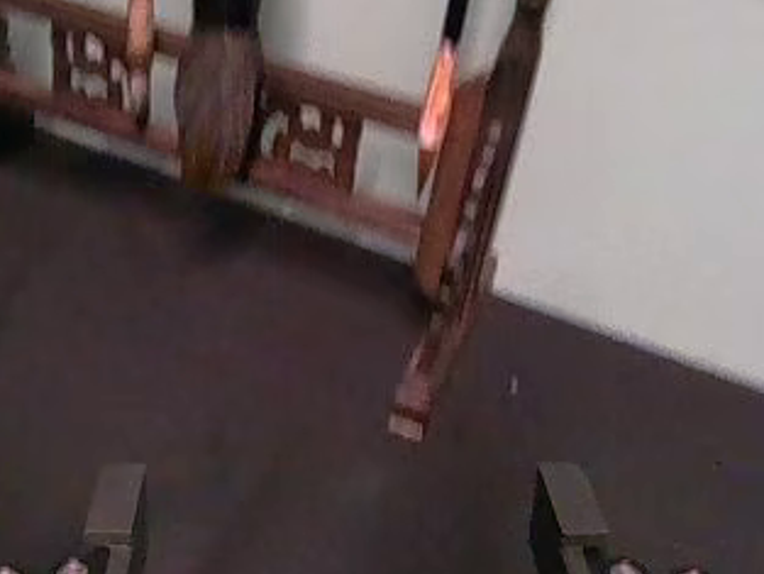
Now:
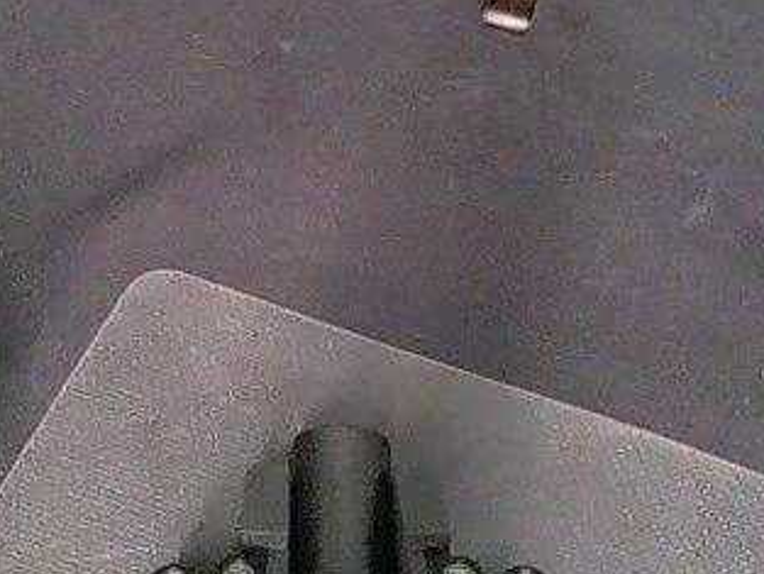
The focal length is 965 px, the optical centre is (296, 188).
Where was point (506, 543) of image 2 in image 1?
out of view
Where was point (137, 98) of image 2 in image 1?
[108, 463]
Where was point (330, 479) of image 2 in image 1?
out of view
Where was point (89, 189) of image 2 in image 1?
[58, 535]
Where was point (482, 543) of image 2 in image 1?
out of view
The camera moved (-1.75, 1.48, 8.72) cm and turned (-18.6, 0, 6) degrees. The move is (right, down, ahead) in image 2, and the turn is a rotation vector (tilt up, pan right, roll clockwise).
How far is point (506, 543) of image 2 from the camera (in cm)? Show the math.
Match in image 1: out of view, so can't triangulate
Depth by eye ~ 18.2 cm
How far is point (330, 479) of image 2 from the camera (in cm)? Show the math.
Match in image 1: out of view, so can't triangulate
Depth by eye ~ 14.9 cm
